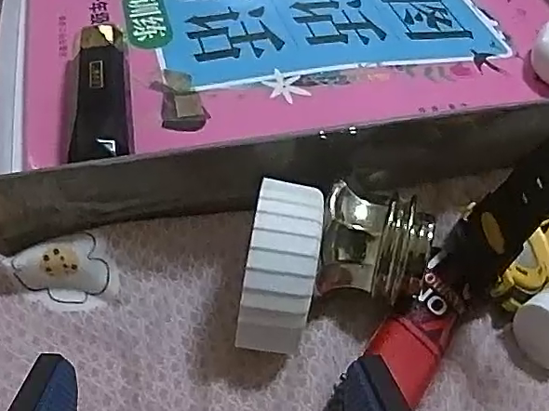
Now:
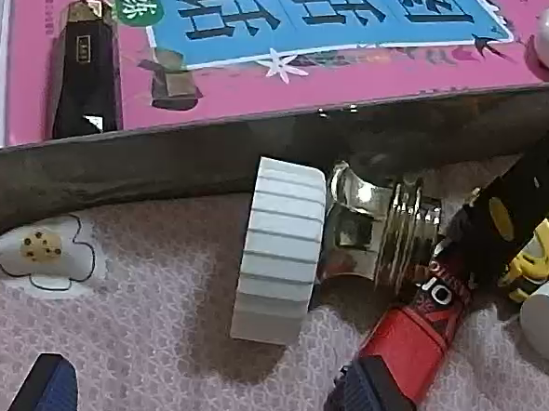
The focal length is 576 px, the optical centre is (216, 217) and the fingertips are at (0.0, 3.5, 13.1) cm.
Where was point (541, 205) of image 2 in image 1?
[530, 218]
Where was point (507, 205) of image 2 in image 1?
[498, 220]
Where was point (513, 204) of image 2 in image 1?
[503, 218]
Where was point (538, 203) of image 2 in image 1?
[527, 217]
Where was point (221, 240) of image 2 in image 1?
[227, 255]
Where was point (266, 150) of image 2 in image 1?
[269, 169]
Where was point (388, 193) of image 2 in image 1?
[384, 210]
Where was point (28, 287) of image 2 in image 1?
[46, 300]
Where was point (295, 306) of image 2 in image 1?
[294, 318]
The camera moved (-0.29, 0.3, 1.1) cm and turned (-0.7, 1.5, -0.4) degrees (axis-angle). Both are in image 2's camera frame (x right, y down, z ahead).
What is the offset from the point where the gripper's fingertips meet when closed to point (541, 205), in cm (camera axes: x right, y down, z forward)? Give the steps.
Match in image 1: (530, 218)
Lens distortion: too large to triangulate
Estimated depth ~ 14.2 cm
Right of the camera ~ 9.0 cm
Down from the camera ~ -0.4 cm
From the fingertips = (right, down, depth) - fingertips = (9.0, -0.4, 14.2) - (0.0, 3.5, 13.1) = (9.0, -3.9, 1.1) cm
Is that point where the fingertips would close? no
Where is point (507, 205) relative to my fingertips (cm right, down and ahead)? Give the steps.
Match in image 1: (498, 220)
Lens distortion: too large to triangulate
Estimated depth ~ 15.4 cm
Right of the camera ~ 8.6 cm
Down from the camera ~ -0.4 cm
From the fingertips = (right, down, depth) - fingertips = (8.6, -0.4, 15.4) - (0.0, 3.5, 13.1) = (8.6, -3.9, 2.3) cm
Is that point where the fingertips would close? no
